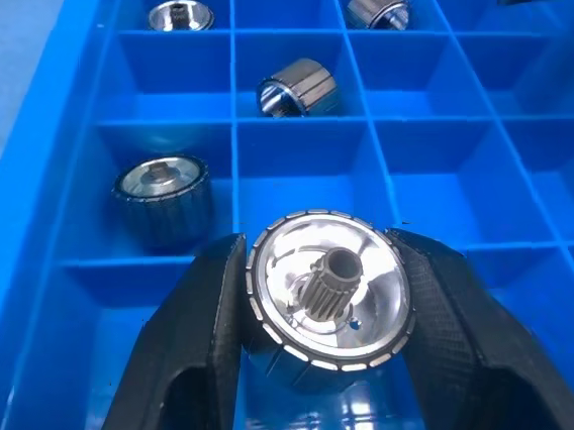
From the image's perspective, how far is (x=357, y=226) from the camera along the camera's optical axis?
3.71 inches

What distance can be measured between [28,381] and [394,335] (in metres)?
0.08

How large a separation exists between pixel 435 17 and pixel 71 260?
0.20 metres

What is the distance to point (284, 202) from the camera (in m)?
0.16

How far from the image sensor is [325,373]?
7.9 cm

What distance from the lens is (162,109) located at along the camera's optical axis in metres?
0.19

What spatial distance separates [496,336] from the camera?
2.49 inches

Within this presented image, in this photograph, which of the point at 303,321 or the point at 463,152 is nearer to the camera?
the point at 303,321

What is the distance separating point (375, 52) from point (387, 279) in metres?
0.14

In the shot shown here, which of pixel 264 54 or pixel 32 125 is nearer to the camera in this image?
pixel 32 125

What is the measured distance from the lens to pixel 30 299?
8.7cm

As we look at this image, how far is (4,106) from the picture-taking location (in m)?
0.18

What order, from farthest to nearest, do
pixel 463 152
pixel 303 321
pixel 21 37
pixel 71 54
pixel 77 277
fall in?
pixel 21 37 > pixel 463 152 > pixel 71 54 > pixel 77 277 > pixel 303 321

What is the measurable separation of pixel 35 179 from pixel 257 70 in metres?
0.12

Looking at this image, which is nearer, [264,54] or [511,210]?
[511,210]

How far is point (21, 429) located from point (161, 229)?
69mm

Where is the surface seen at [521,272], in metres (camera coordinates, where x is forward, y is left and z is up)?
(0.133, -0.079, -0.019)

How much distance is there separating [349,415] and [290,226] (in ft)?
0.20

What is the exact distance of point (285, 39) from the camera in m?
0.18

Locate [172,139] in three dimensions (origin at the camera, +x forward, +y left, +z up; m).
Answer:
(0.146, 0.043, 0.028)

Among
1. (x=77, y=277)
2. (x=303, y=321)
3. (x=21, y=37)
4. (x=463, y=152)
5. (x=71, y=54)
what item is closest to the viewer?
(x=303, y=321)

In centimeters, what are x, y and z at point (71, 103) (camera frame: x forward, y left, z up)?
(12.0, 6.7, 3.5)

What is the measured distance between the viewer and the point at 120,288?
116 mm
